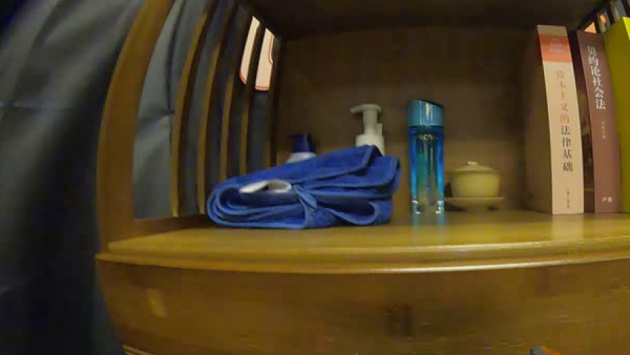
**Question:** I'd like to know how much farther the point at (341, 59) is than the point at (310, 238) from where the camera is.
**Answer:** The point at (341, 59) is more remote from the camera than the point at (310, 238) by 0.351 m.

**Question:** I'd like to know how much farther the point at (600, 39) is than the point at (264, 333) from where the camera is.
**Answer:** The point at (600, 39) is more remote from the camera than the point at (264, 333) by 0.102 m.

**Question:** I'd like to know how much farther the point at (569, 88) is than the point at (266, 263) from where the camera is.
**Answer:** The point at (569, 88) is more remote from the camera than the point at (266, 263) by 0.106 m.

